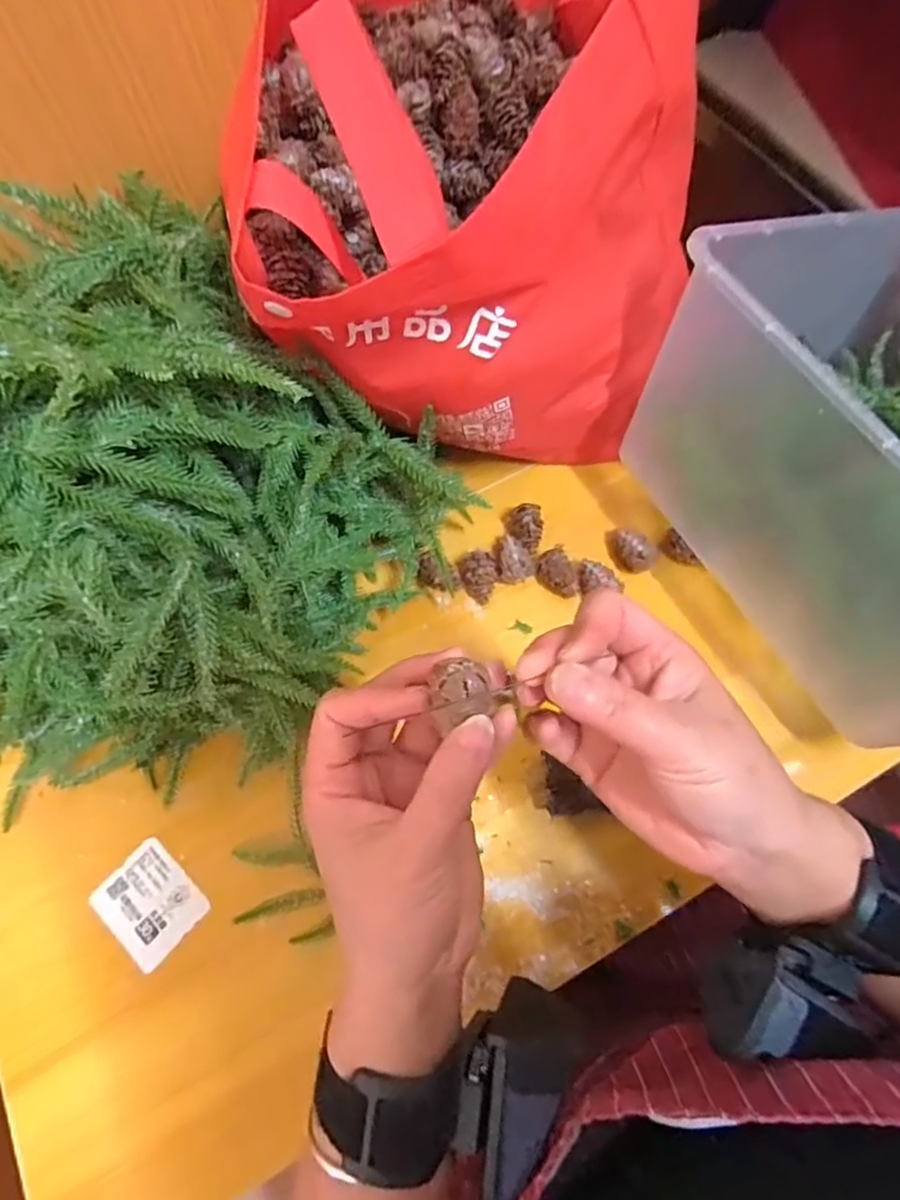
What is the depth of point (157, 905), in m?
0.358
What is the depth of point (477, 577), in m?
0.404
